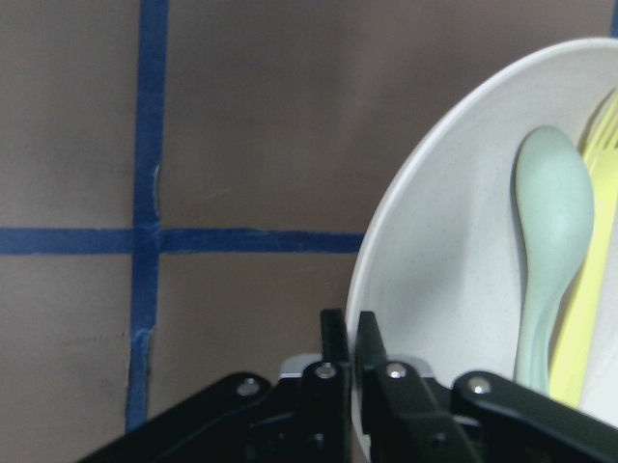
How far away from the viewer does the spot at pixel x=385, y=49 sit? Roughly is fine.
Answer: 21 centimetres
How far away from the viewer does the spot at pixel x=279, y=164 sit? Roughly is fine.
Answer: 20 centimetres
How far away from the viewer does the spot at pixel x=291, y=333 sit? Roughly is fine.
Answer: 21 centimetres
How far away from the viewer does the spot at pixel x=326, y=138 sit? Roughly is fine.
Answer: 20 centimetres
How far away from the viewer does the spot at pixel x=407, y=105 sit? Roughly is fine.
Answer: 22 centimetres
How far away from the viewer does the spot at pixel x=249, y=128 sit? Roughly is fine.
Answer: 19 centimetres
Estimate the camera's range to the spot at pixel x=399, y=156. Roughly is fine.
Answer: 22 centimetres
